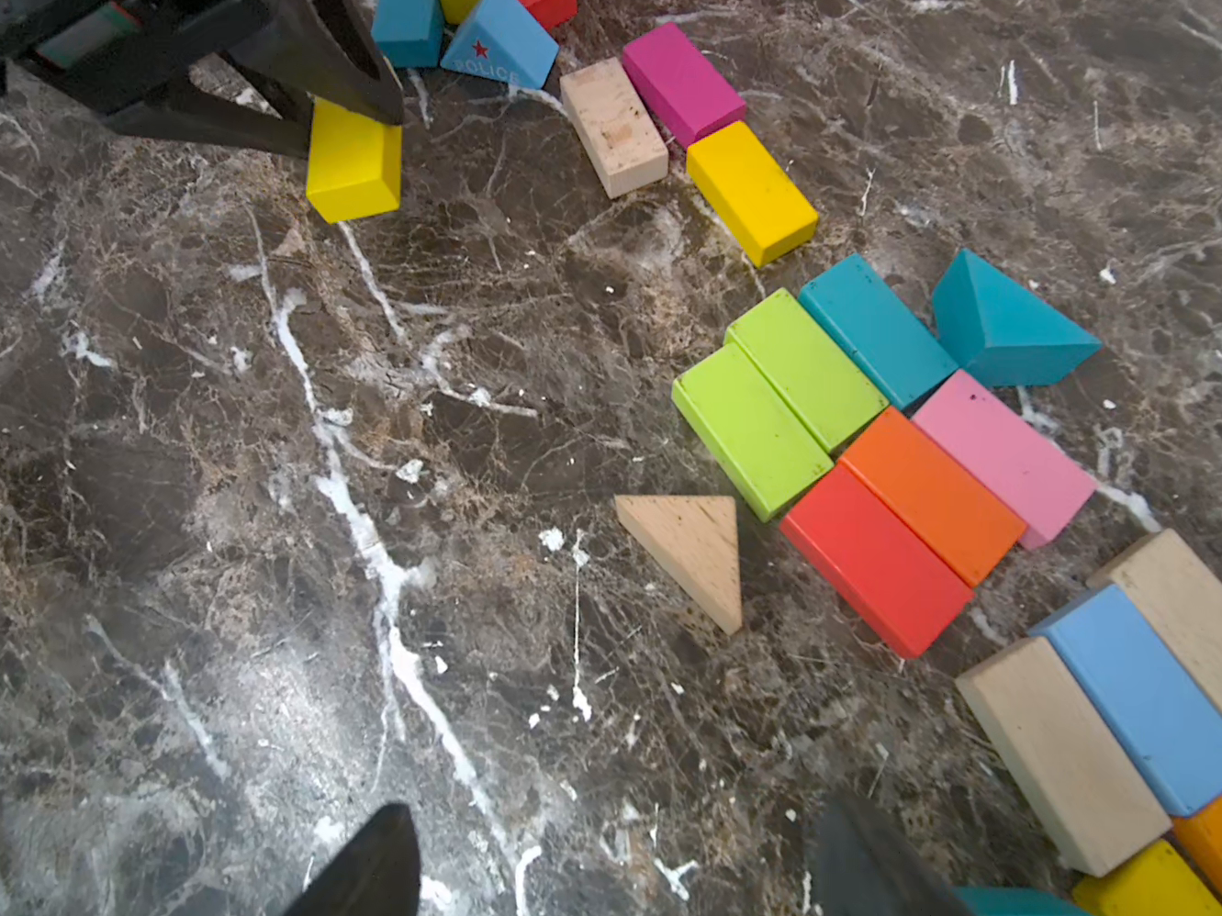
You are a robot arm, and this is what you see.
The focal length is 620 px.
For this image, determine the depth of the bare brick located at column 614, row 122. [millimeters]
277 mm
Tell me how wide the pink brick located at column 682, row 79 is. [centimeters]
3.3 cm
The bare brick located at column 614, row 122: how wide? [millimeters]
33 mm
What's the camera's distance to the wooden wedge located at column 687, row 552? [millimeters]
201 mm
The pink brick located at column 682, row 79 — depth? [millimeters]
283 mm
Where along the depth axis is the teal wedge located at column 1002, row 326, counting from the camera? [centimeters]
22.1 cm
